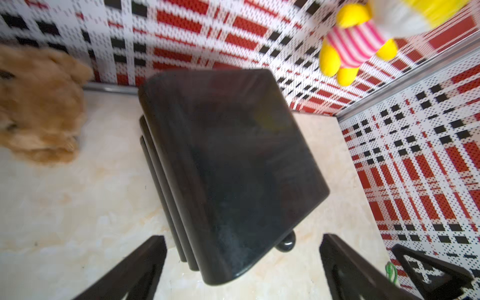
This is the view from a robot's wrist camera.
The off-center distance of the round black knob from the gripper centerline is 4.7 centimetres to the right.
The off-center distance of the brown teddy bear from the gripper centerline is 23.2 centimetres to the left.
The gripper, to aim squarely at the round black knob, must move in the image down.
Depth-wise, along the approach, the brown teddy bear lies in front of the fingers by 14.9 centimetres.
